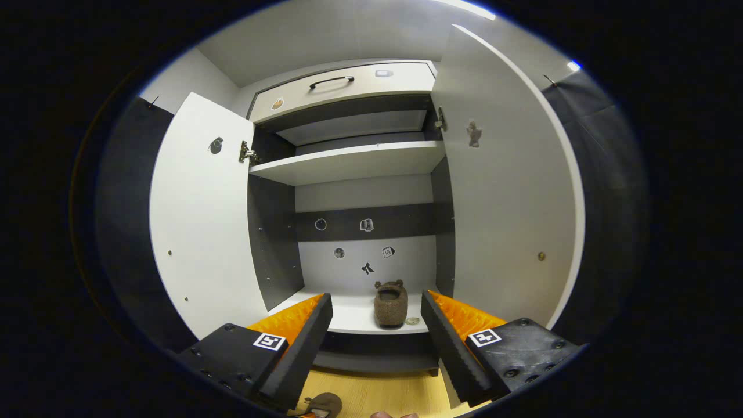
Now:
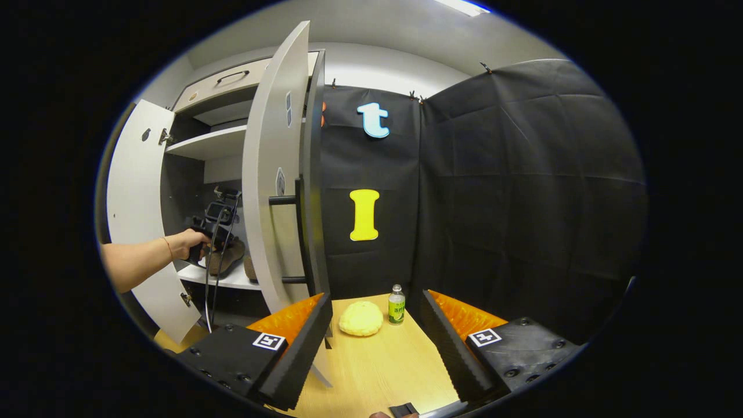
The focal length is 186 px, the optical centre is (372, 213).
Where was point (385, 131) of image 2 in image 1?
hidden
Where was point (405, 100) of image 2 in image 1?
hidden
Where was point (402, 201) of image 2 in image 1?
hidden
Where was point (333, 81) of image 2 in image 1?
hidden
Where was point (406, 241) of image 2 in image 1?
hidden
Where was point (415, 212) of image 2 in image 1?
hidden
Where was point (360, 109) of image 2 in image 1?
hidden
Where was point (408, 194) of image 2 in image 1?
hidden
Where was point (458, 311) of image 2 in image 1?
on the gripper
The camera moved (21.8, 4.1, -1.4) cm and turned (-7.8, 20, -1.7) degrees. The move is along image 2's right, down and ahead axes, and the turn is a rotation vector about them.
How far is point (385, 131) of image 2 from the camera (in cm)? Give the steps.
Same point in image 1: hidden, so can't triangulate
Estimated depth ≈ 110.6 cm
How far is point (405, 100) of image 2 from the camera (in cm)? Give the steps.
Same point in image 1: hidden, so can't triangulate
Estimated depth ≈ 115.6 cm
